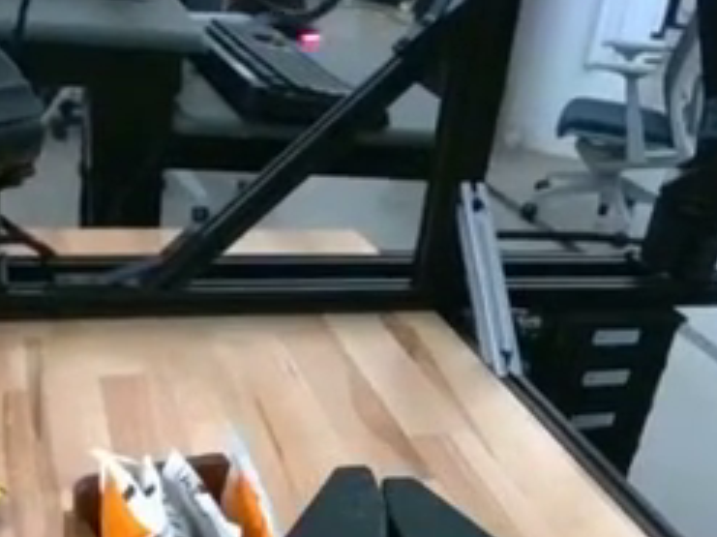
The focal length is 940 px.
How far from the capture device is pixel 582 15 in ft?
13.445

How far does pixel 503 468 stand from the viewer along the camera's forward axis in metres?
0.560

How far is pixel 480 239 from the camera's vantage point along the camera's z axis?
28.20 inches

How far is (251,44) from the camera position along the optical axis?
3.886ft

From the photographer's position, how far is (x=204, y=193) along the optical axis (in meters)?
1.007

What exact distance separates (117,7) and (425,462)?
71.2cm

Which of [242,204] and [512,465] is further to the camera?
[242,204]

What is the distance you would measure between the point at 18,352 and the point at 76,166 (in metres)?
0.462

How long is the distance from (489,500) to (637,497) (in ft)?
0.290

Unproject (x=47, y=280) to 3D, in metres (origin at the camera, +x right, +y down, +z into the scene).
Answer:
(-0.229, 0.009, 0.682)

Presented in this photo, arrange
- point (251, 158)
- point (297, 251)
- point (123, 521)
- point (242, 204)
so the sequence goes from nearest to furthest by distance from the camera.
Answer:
point (123, 521) < point (242, 204) < point (297, 251) < point (251, 158)

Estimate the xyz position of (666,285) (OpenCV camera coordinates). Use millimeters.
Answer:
(264, 16, 829)

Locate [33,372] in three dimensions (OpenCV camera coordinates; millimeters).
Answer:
(-207, 66, 583)

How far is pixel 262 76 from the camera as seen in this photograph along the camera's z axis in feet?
3.377

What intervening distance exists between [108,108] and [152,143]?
5.6cm

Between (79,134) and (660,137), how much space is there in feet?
9.712

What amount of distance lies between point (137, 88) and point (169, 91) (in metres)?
0.032

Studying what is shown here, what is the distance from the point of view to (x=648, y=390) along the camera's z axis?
854 mm

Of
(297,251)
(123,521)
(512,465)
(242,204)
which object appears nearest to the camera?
(123,521)

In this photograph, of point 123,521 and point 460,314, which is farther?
point 460,314

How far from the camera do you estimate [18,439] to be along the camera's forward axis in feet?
1.681

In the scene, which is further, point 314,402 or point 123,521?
point 314,402

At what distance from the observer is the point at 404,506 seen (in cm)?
9.5
